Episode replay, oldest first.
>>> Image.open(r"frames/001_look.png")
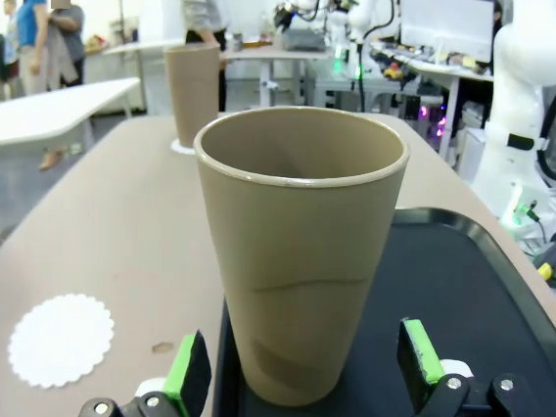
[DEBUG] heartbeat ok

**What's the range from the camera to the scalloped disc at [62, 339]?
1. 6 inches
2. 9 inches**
2

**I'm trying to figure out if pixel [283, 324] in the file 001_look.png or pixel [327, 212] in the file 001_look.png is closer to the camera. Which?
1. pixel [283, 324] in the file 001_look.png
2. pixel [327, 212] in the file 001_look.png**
2

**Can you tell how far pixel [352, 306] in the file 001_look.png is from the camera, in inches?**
6 inches.

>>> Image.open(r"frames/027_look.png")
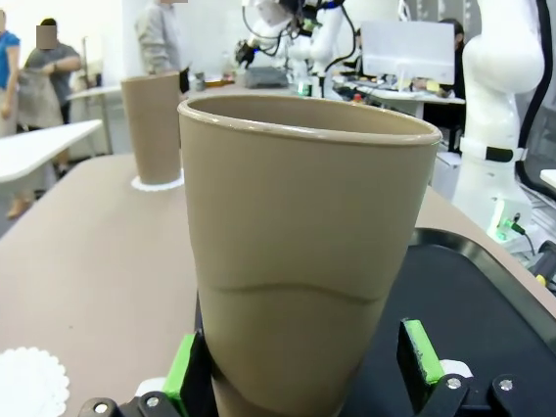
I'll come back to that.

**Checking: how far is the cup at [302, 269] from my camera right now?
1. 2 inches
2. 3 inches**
2

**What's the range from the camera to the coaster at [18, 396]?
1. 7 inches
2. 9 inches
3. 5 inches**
1

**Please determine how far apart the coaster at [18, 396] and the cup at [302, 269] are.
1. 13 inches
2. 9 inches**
2

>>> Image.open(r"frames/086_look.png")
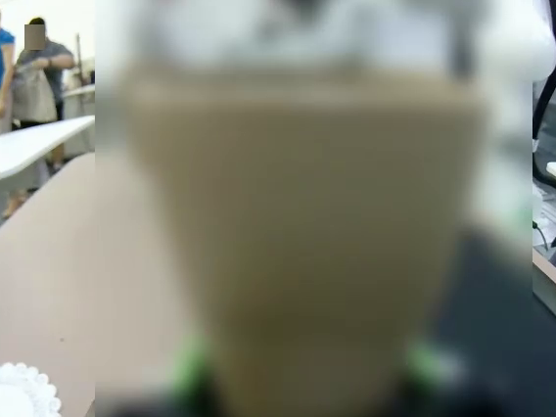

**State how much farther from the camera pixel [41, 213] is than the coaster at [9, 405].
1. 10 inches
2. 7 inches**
1

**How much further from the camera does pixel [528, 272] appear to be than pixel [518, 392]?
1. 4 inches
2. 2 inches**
1

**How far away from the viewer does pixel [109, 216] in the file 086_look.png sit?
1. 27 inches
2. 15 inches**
2

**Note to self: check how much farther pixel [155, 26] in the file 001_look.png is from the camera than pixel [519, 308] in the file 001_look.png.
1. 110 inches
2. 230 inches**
1

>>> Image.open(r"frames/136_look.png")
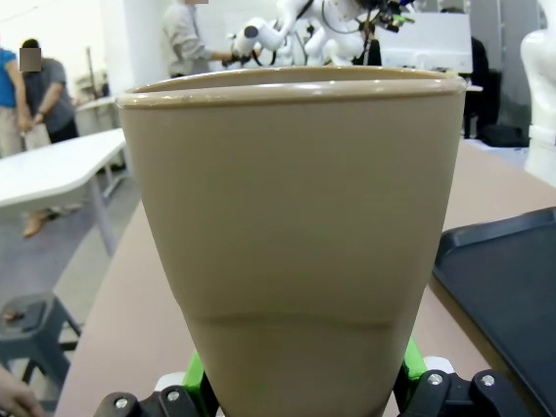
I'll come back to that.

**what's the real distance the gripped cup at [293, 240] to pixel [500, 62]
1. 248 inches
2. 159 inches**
2

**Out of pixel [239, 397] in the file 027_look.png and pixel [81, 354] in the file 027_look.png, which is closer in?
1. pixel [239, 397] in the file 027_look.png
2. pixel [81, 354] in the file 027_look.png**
1

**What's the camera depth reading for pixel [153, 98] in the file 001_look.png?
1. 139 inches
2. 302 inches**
1

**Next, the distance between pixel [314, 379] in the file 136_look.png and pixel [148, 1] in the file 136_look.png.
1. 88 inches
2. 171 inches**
2

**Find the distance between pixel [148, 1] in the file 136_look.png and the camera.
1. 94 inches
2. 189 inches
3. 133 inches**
3

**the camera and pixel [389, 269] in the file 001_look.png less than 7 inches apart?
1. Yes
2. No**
2

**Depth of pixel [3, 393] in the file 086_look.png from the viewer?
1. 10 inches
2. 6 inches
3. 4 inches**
2

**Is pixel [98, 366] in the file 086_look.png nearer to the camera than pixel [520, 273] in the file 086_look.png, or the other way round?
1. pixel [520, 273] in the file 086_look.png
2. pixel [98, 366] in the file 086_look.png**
2

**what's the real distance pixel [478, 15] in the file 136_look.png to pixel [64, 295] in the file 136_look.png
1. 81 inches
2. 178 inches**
2

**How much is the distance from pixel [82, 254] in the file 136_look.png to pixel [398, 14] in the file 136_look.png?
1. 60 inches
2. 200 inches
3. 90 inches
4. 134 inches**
3

